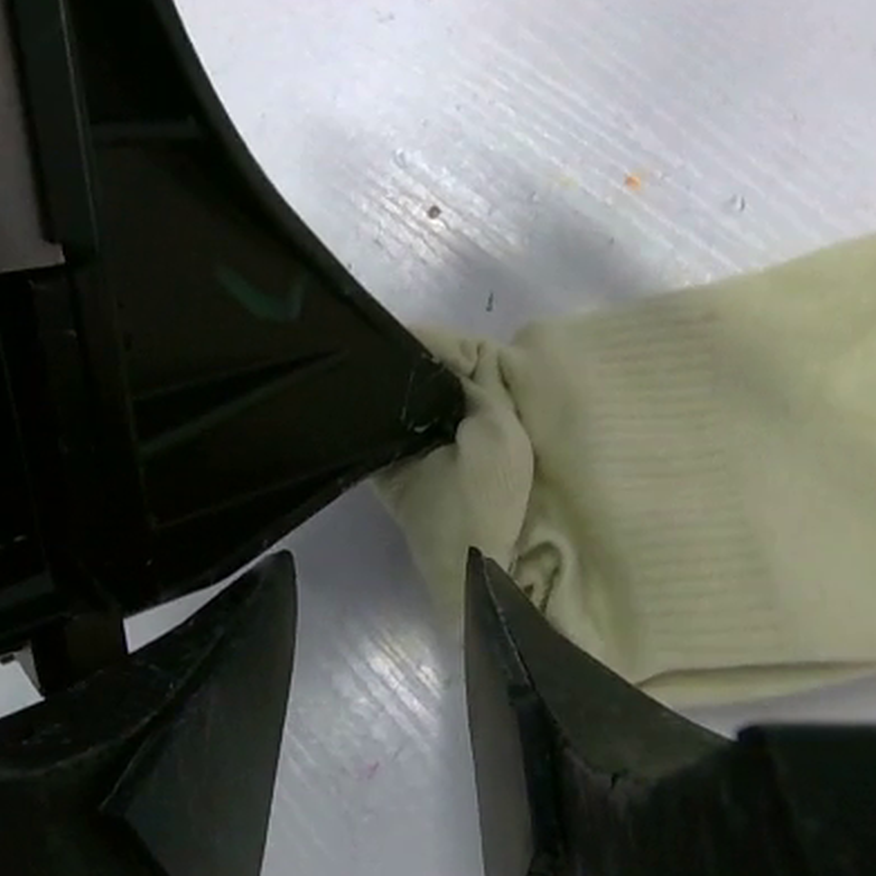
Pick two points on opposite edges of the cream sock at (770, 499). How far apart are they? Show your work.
True span ~ 7.6 cm
Opposite edges: (722, 282), (812, 687)
Apparent span = sqrt((812 - 722)**2 + (687 - 282)**2) = 415 px
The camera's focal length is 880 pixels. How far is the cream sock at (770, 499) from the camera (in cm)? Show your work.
Distance = focal length * true span / apparent span = 880 * 7.6 / 415 = 16.1 cm
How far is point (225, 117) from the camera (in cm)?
11.2
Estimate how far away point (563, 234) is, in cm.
18.7
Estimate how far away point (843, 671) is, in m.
0.148
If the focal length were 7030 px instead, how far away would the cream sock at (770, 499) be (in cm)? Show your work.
Distance = focal length * true span / apparent span = 7030 * 7.6 / 415 = 128.7 cm
